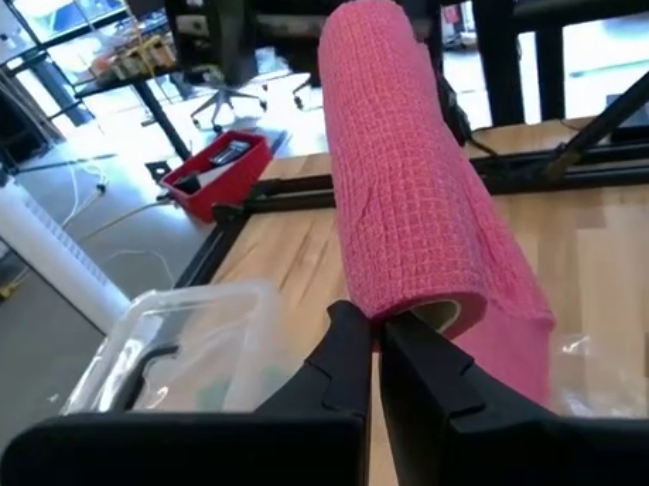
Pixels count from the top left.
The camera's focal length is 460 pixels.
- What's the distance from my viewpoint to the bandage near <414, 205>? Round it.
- 4 inches
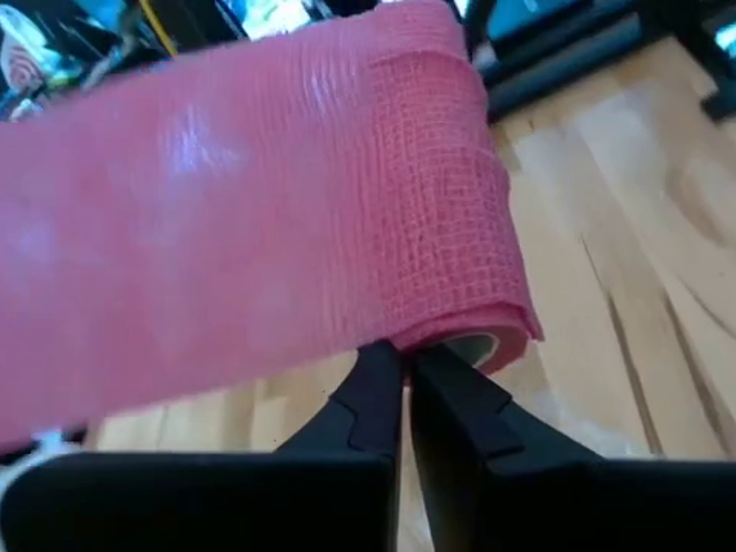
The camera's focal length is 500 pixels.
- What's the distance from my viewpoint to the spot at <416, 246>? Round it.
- 4 inches
